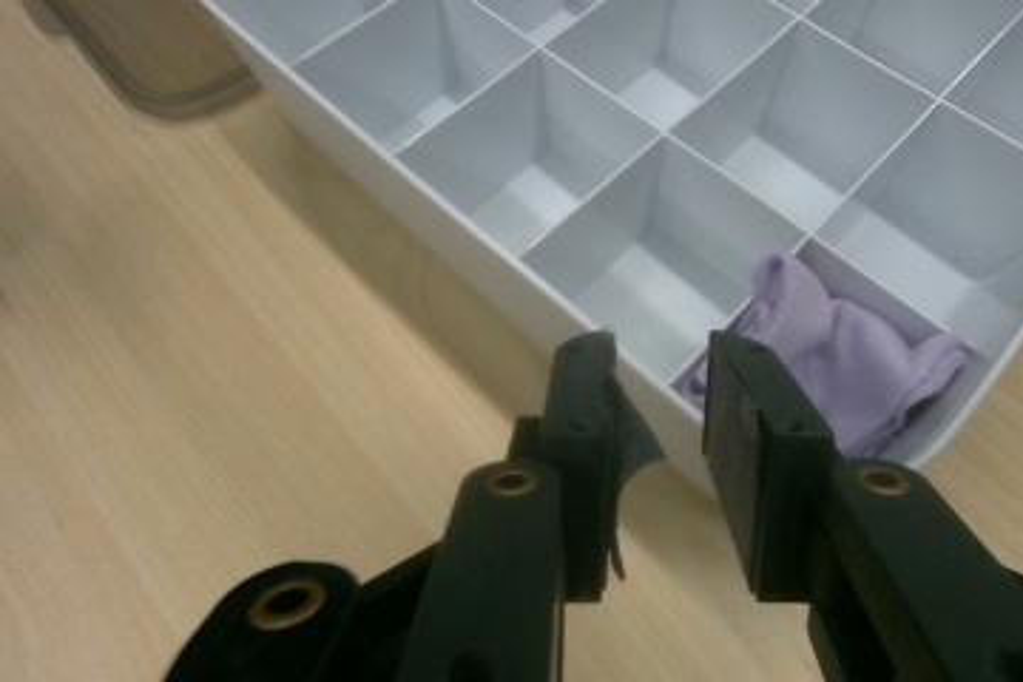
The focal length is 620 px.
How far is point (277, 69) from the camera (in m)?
0.213
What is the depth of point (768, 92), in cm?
25.3
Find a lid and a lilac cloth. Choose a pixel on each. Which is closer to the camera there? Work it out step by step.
Lid: pixel (154, 58), depth ≈ 30.5 cm
Lilac cloth: pixel (839, 356), depth ≈ 19.0 cm
Comparison: 19.0 < 30.5
Closer: lilac cloth
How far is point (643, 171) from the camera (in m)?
0.222
